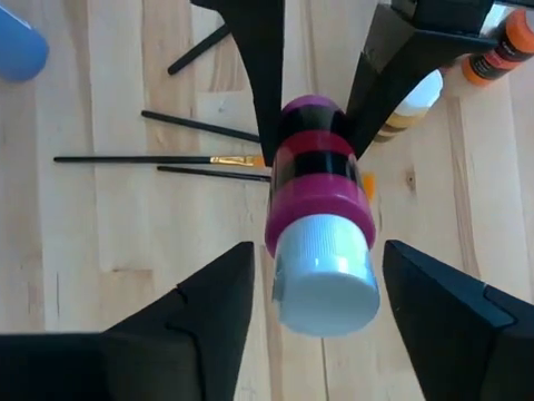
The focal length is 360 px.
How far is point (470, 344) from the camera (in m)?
0.07
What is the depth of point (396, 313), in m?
0.10
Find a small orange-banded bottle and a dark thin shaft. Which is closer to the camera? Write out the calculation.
Small orange-banded bottle: pixel (528, 33), depth ≈ 22.9 cm
Dark thin shaft: pixel (219, 129), depth ≈ 29.6 cm
Comparison: 22.9 < 29.6
Closer to the camera: small orange-banded bottle
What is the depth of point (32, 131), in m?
0.30
